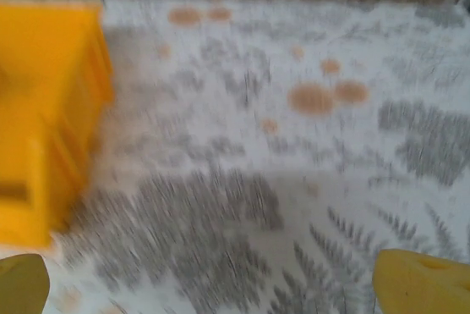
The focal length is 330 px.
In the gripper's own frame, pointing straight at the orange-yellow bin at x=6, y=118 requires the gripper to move down.
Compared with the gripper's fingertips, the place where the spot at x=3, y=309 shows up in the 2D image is lower.
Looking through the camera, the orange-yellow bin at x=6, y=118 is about 28.4 centimeters away.
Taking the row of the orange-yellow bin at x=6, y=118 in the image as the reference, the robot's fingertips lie below it.
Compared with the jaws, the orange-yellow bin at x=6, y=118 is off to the left.
